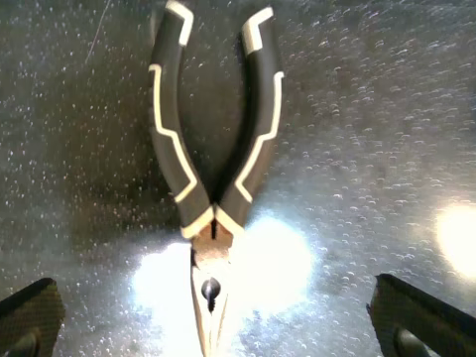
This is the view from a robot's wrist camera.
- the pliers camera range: 13.8 cm
